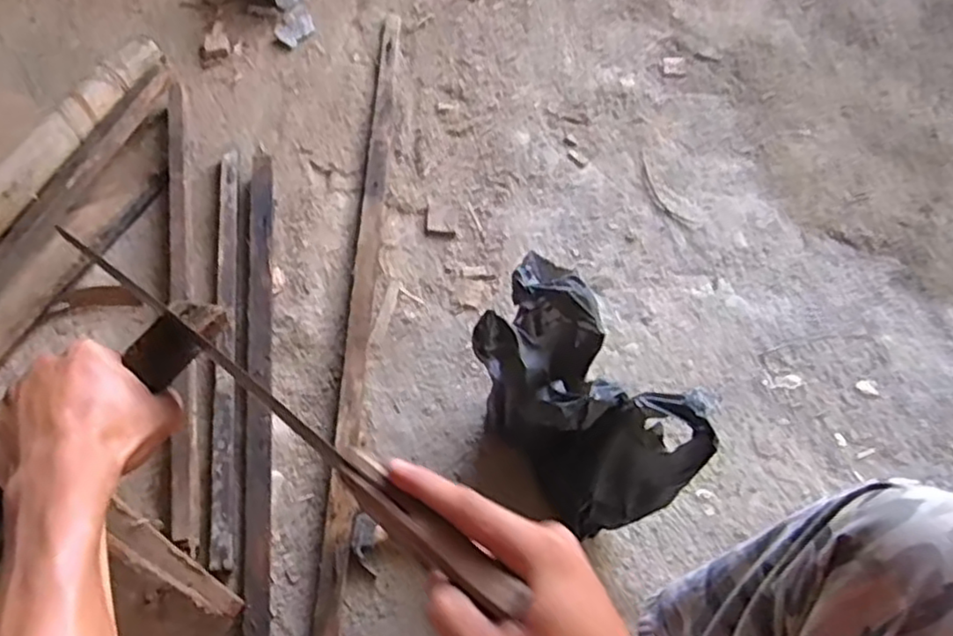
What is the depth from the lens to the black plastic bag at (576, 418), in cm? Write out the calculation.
Edges: (484, 312), (671, 502)
Real span parallel to the image plane: about 30.3 cm
Span in the image = sqrt((671 - 484)^2 + (502 - 312)^2) = 267 px
Focal length: about 690 px
Depth = focal length * real span / span in the image = 690 * 30.3 / 267 = 78.3 cm
